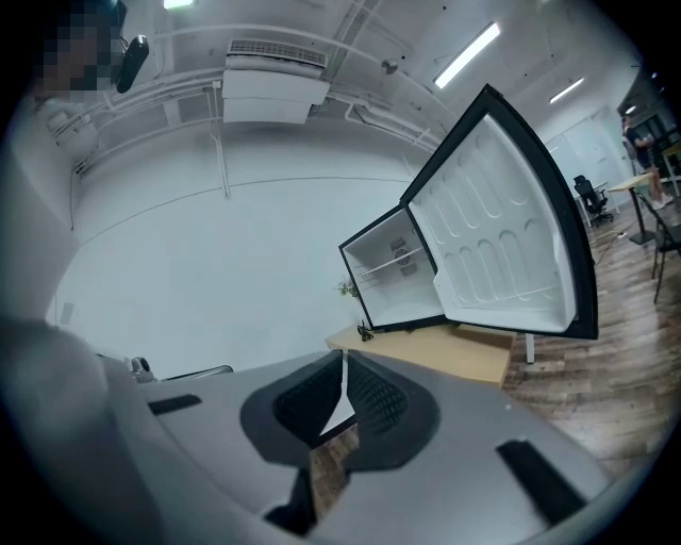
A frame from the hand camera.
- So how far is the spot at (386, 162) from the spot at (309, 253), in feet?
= 6.7
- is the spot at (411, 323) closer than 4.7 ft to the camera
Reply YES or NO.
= YES.
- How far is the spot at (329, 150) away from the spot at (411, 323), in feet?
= 6.9
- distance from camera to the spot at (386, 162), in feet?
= 7.1
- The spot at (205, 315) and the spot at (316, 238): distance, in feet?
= 3.3
